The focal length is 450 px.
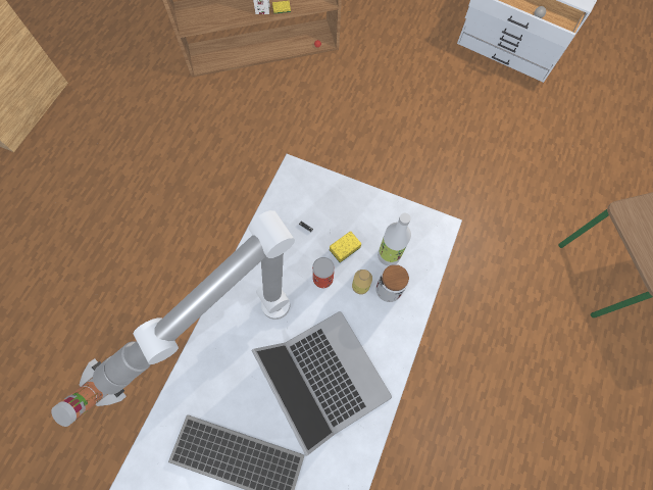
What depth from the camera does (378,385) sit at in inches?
52.92

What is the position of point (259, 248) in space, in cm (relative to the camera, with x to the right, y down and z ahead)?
(-13.5, 0.7, 91.8)

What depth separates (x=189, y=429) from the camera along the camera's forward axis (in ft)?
4.23

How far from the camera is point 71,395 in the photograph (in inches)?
41.23

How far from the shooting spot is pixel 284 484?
1.24m

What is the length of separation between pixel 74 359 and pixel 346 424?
1491 mm

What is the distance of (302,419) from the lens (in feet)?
3.95

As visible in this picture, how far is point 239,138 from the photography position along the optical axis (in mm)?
2575

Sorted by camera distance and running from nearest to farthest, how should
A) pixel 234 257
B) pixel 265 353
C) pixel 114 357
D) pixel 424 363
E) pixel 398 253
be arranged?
pixel 234 257
pixel 114 357
pixel 265 353
pixel 398 253
pixel 424 363

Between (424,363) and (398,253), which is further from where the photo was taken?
(424,363)

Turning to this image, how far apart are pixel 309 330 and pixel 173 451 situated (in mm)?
507

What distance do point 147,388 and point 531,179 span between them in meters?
2.25

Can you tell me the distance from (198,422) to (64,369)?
118.5 cm

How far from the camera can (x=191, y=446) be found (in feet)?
4.19

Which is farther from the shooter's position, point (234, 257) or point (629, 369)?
point (629, 369)

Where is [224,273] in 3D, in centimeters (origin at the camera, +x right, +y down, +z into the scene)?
(-20.8, 5.7, 92.7)

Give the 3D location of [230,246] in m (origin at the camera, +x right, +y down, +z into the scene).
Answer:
(-0.498, 0.008, 2.344)

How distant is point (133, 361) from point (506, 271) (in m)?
1.90

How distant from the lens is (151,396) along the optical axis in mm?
2079

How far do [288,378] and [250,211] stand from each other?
4.277 feet

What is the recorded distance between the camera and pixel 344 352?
54.18 inches

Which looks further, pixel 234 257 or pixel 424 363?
pixel 424 363

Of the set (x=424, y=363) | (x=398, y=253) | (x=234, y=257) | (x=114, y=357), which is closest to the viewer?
(x=234, y=257)
